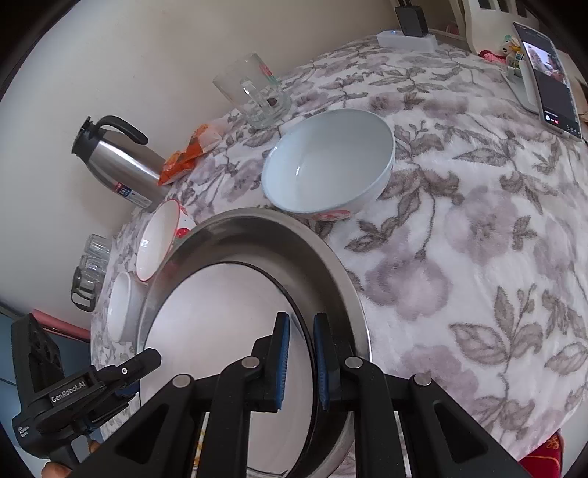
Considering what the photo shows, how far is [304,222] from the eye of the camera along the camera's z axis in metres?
0.21

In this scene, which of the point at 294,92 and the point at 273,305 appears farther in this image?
the point at 294,92

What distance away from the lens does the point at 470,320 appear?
118 millimetres

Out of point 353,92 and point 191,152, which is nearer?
point 353,92

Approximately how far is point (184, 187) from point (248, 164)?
17.0 centimetres

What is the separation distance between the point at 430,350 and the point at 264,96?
367 mm

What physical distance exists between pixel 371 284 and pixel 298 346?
77mm

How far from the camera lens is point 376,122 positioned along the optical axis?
0.15 meters

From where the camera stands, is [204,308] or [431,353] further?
[204,308]

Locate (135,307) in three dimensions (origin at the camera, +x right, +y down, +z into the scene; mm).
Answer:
(-226, 67, 250)

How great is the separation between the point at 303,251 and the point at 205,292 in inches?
3.67

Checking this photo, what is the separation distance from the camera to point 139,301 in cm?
25.8

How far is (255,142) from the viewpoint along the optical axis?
0.30 m

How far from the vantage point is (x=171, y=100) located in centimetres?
37.4

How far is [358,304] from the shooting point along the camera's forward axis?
10.8 cm

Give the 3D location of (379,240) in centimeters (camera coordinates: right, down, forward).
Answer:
(6.5, -1.5, 17.2)

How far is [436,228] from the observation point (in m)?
0.15

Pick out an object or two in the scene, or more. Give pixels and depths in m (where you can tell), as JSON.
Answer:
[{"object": "steel thermos", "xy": [118, 162], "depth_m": 0.322}, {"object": "phone", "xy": [551, 74]}, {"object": "glass mug", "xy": [254, 96]}, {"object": "holder", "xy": [76, 288]}, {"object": "basin", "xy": [257, 224], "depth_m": 0.165}, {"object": "pale blue bowl", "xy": [331, 166], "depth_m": 0.192}]
